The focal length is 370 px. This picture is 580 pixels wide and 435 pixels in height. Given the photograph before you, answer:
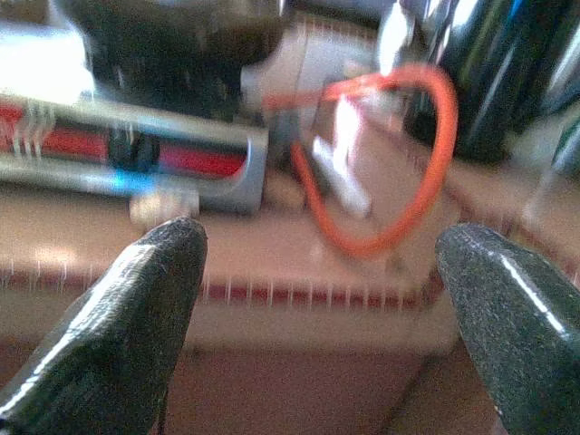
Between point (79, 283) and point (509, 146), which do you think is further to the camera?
point (509, 146)

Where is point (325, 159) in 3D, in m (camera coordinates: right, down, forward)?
(0.056, -0.086, 0.598)

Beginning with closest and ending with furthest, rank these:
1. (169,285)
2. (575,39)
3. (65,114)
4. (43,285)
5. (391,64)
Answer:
1. (169,285)
2. (43,285)
3. (65,114)
4. (575,39)
5. (391,64)

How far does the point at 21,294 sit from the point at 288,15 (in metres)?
0.357

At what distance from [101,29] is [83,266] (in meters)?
0.256

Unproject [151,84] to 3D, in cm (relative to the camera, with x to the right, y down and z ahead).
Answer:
(-16.3, -14.9, 42.2)

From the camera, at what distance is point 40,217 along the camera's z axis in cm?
33.9

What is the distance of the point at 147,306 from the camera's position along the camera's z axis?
6.5cm

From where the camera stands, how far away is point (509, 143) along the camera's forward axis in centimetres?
45.2

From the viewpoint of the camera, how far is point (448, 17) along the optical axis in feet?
1.494

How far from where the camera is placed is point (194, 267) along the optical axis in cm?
9.1

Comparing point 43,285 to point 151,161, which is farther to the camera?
point 151,161

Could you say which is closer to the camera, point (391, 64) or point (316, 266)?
point (316, 266)

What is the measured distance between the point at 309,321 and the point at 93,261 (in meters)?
0.203

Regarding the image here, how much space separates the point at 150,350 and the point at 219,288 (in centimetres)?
26.2

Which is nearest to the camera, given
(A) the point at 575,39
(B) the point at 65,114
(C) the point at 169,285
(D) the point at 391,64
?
(C) the point at 169,285

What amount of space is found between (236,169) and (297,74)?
47.2 centimetres

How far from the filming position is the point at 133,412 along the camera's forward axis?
64 millimetres

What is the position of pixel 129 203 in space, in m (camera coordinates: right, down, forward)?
(-0.175, -0.010, 0.391)

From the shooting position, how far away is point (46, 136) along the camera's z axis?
0.348 metres

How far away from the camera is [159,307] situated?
70mm

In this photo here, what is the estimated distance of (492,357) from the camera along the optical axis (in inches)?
2.97

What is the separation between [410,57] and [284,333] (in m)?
0.504
